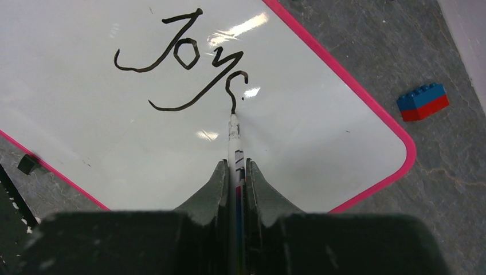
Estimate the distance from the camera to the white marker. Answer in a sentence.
The estimated depth of the white marker from the camera is 159 millimetres.
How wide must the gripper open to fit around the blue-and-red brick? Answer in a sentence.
The width across the blue-and-red brick works out to 49 millimetres.
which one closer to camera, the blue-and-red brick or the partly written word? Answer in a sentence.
Between the blue-and-red brick and the partly written word, the one more in the foreground is the partly written word.
